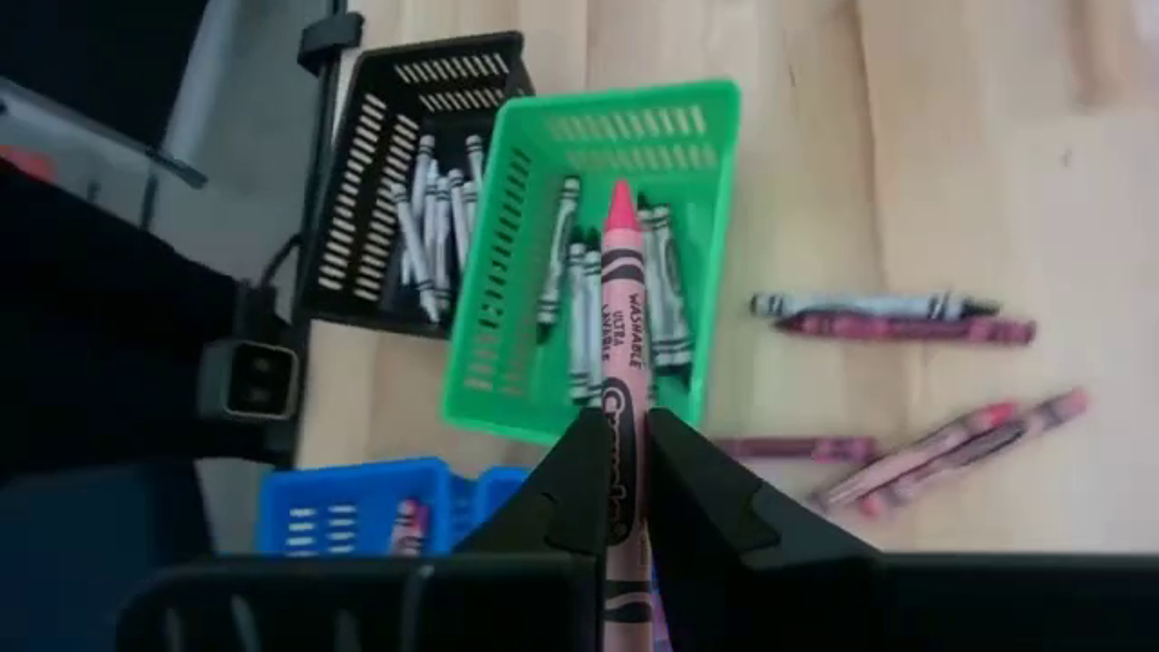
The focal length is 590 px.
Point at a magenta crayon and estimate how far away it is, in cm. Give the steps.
Pixel: (1056, 410)
Opposite edges: (862, 511), (1085, 396)
Size in pixels = √((1085 − 862)² + (511 − 396)²) = 251 px
Real size ≈ 8.7 cm
Depth = focal length × real size / size in pixels = 590 × 8.7 / 251 = 20.5 cm
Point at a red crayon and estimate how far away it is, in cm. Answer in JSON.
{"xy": [823, 325], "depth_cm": 24.3}
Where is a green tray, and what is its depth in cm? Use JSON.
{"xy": [649, 136], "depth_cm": 26.6}
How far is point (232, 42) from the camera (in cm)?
188.9
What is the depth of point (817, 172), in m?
0.263
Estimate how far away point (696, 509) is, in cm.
7.4
